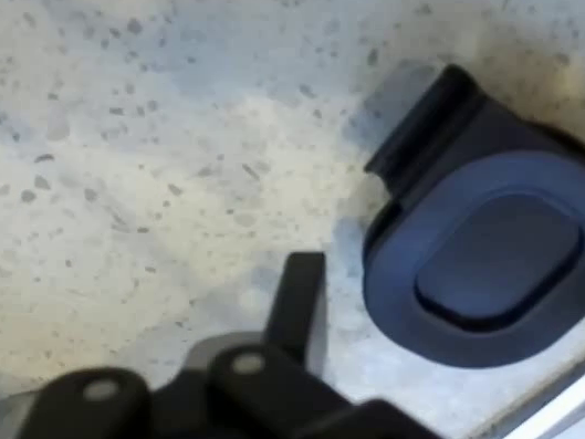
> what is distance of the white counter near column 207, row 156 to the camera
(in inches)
roughly 7.1 inches
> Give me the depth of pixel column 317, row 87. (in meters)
roughly 0.169 meters
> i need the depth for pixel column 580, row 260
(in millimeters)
roughly 174 millimeters
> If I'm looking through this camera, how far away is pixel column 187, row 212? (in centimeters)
roughly 19.0 centimeters
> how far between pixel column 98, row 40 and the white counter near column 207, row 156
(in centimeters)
roughly 3.3 centimeters
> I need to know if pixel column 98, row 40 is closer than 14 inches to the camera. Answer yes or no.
yes
